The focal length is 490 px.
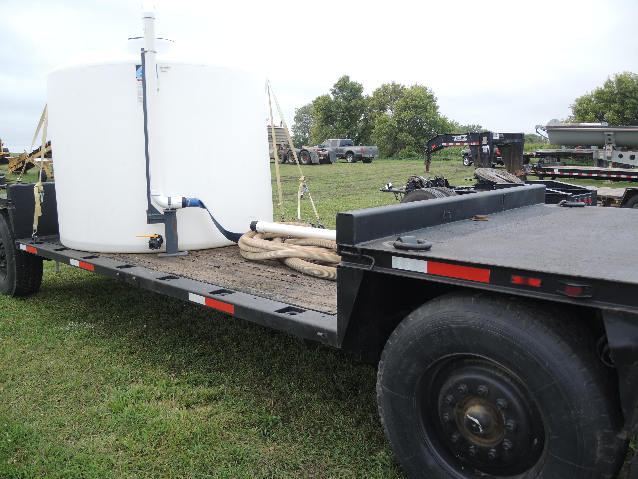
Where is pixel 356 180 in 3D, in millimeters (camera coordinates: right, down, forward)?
(1656, -2622, 21609)

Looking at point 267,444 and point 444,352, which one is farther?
point 267,444

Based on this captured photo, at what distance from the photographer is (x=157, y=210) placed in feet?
13.2

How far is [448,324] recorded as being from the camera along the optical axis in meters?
1.93

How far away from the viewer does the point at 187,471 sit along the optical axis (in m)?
2.48

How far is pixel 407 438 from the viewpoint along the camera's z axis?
6.99 ft

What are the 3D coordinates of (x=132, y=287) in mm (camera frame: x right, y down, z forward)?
(-2220, 568, 5785)

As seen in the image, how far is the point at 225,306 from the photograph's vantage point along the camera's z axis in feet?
9.50

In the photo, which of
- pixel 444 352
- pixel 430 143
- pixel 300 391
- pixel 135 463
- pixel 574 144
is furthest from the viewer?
pixel 574 144

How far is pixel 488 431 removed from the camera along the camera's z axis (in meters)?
1.93

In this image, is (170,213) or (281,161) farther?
(281,161)

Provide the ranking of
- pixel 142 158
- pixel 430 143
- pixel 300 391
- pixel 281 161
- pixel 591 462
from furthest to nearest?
pixel 281 161
pixel 430 143
pixel 142 158
pixel 300 391
pixel 591 462

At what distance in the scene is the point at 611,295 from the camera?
61.4 inches

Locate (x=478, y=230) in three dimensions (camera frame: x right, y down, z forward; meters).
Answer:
(0.85, -0.05, 2.61)

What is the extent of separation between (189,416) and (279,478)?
770 mm

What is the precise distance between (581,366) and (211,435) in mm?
1962

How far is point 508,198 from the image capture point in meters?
3.49

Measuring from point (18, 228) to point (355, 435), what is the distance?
408cm

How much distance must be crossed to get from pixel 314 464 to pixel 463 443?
859mm

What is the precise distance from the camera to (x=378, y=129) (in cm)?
5947

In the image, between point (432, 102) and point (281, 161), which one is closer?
point (281, 161)

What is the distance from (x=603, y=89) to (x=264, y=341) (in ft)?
147

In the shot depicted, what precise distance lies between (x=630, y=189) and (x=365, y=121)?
6190cm
